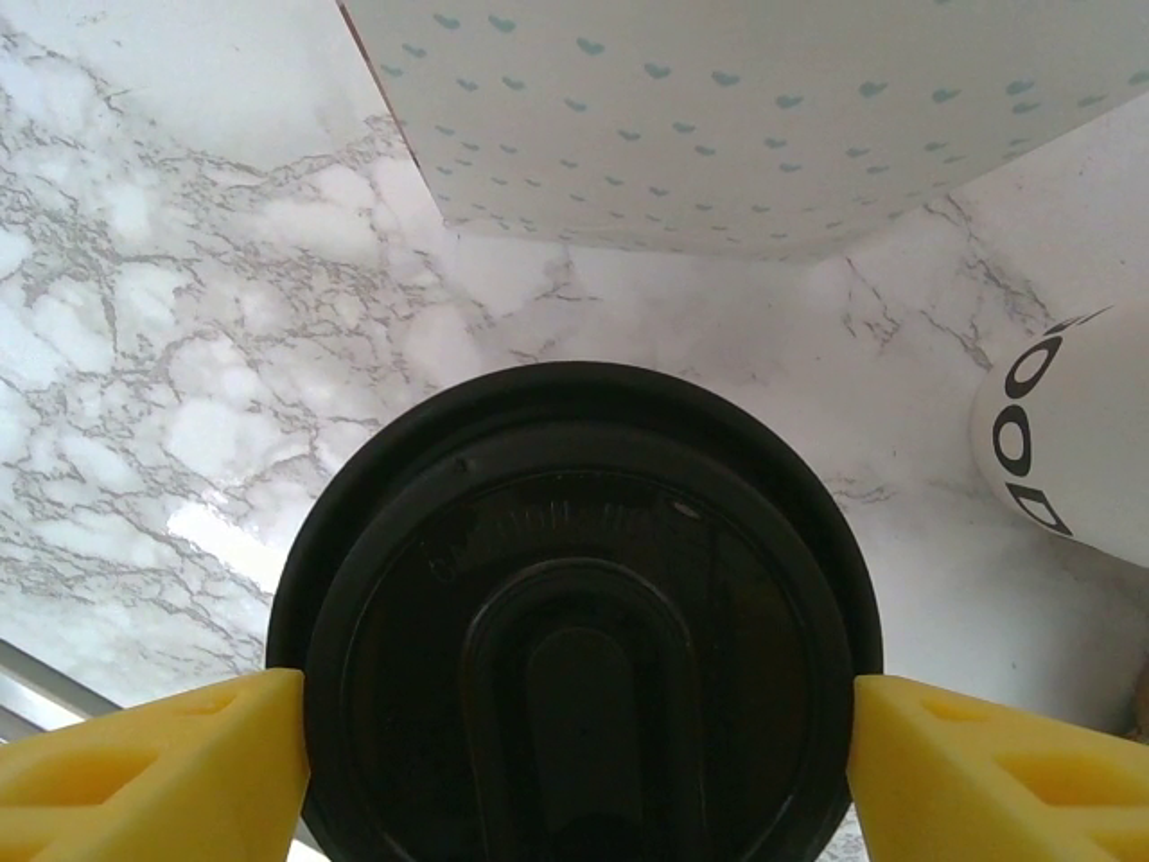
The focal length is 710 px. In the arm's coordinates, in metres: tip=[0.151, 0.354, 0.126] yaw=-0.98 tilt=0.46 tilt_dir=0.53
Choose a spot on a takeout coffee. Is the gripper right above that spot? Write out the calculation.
Takeout coffee: at (575, 539)
Where the gripper would land: (577, 705)
Offset right in the image ~ -0.001 m
Offset up in the image ~ 0.022 m
Image right, in the arm's axes = (cos(yaw), sin(yaw)) = (cos(-0.98), sin(-0.98)) = (0.557, -0.830)
Image up, in the arm's axes = (-sin(yaw), cos(yaw)) = (0.830, 0.557)
Move = offset right * image right + offset up * image up = -0.001 * (0.557, -0.830) + 0.022 * (0.830, 0.557) = (0.018, 0.013) m
New position = tip + move = (0.151, 0.354) + (0.018, 0.013) = (0.169, 0.367) m
Length of the move = sqrt(0.018**2 + 0.013**2) = 0.022 m
Lined up (within 0.02 m)? 0.022 >= 0.02, so no
